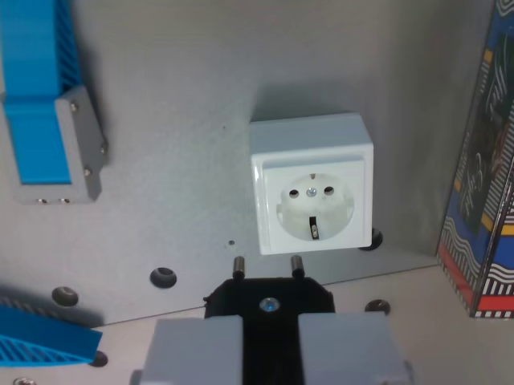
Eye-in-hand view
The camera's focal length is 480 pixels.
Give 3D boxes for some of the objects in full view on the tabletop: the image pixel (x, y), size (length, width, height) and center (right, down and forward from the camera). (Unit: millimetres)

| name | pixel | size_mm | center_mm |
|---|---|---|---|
| white power socket | [312, 176] | [60, 59, 53] | [29, -7, 268] |

